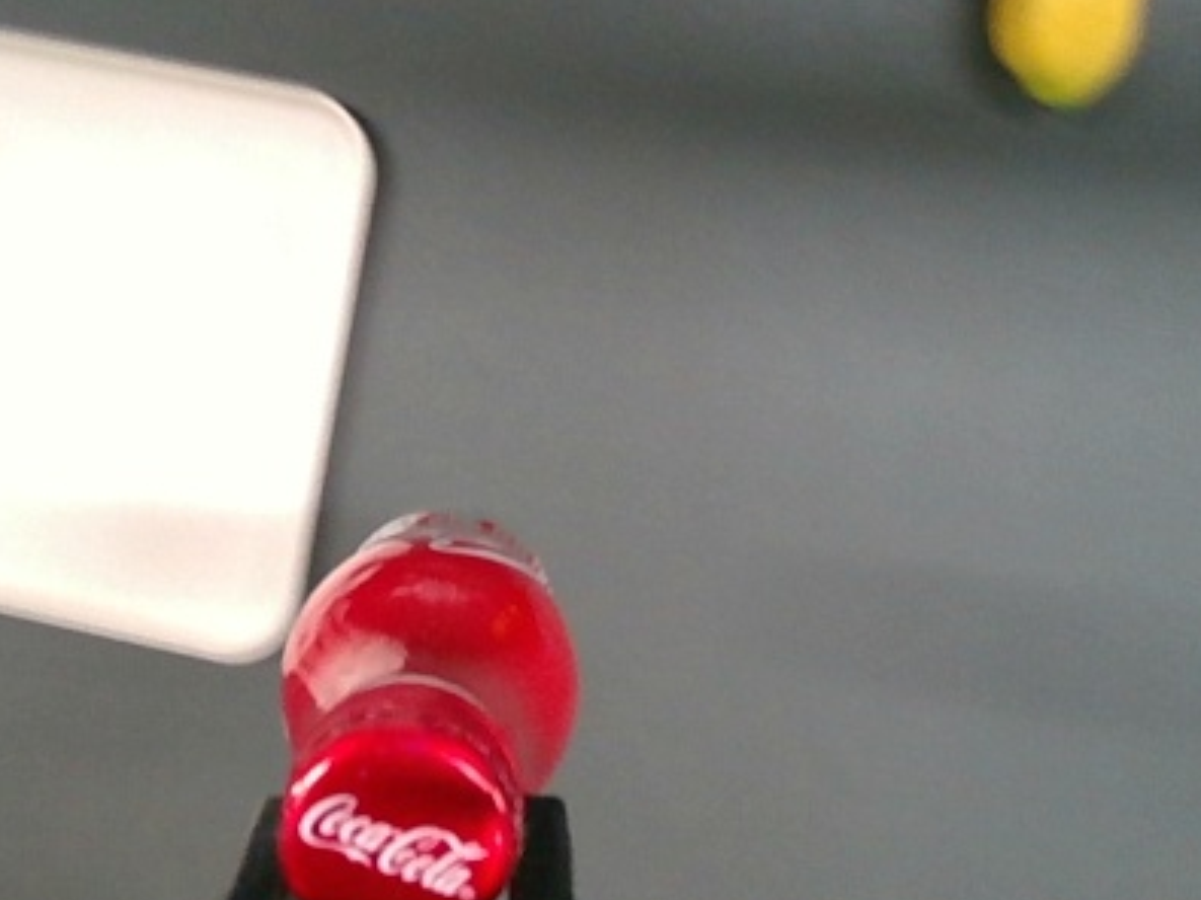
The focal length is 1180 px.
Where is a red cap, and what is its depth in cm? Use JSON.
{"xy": [405, 807], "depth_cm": 12.1}
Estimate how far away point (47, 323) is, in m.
0.541
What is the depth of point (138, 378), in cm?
54.2
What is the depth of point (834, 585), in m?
0.535
